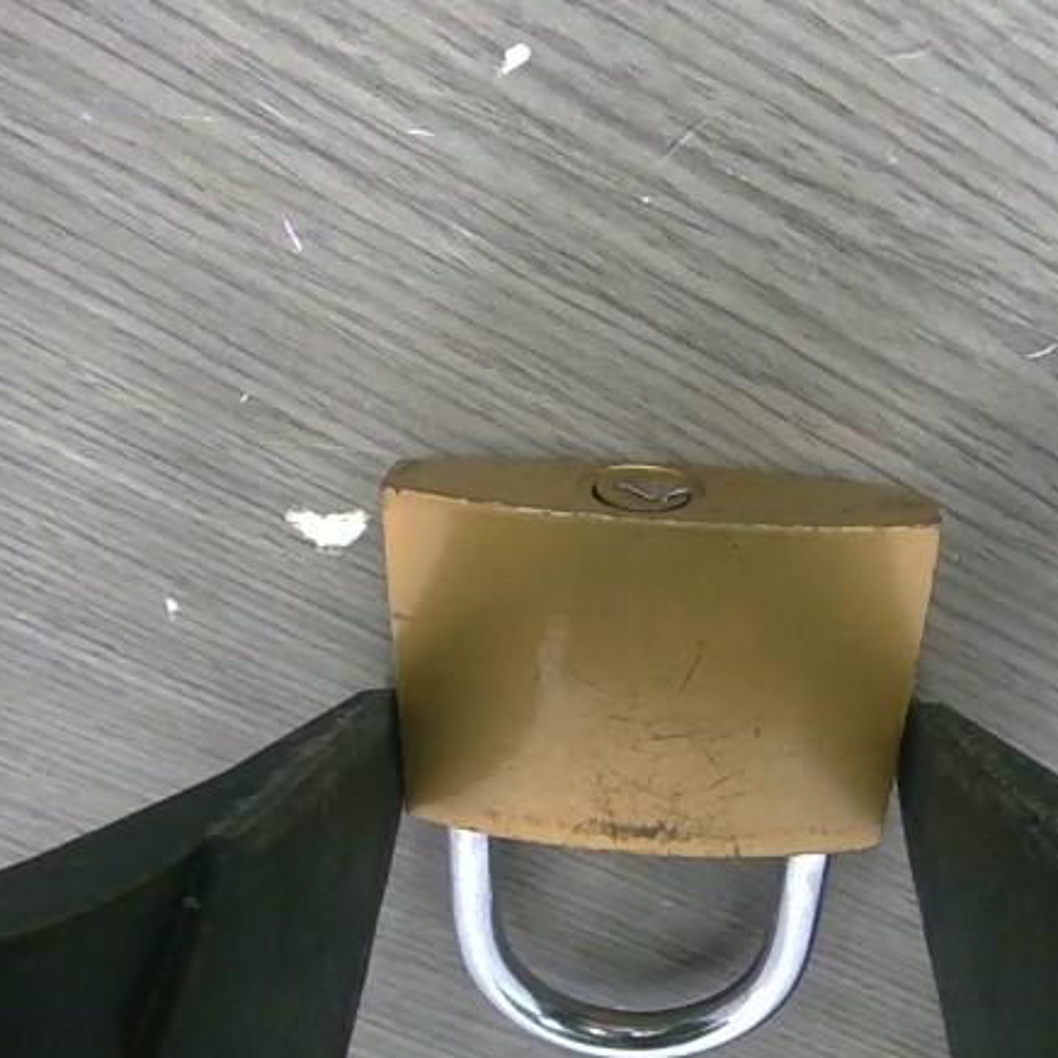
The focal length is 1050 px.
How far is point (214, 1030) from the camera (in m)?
0.088
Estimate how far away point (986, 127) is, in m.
0.116
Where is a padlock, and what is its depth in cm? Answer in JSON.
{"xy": [656, 617], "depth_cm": 12.5}
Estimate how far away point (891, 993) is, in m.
0.176
